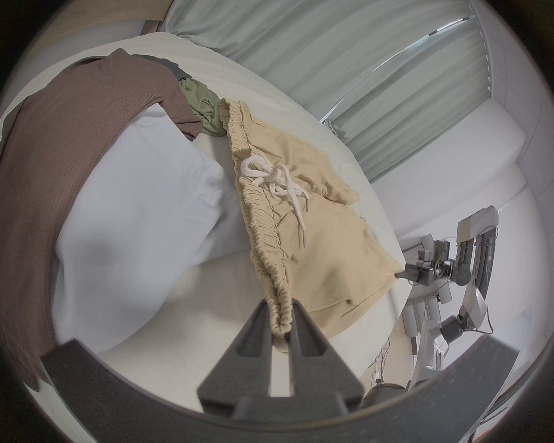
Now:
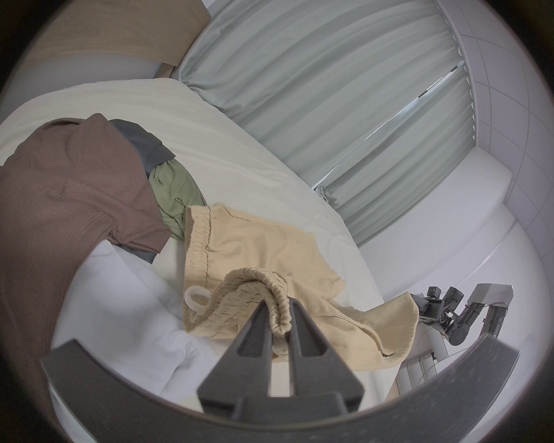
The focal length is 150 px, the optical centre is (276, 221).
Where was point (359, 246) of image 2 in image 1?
[369, 180]
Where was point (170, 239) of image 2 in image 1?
[202, 132]
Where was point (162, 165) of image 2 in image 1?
[185, 79]
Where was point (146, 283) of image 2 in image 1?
[191, 145]
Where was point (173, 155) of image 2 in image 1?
[190, 76]
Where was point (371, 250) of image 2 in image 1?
[382, 188]
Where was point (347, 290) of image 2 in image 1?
[360, 207]
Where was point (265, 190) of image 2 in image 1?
[275, 112]
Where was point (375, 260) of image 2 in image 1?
[386, 198]
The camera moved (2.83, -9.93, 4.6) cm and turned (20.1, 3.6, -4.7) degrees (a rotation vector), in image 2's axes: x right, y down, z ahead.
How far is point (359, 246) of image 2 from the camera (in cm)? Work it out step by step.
Same point in image 1: (369, 180)
Lens distortion: too large to triangulate
Estimated depth ≈ 210.2 cm
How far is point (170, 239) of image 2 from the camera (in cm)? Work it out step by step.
Same point in image 1: (202, 132)
Lens distortion: too large to triangulate
Estimated depth ≈ 18.7 cm
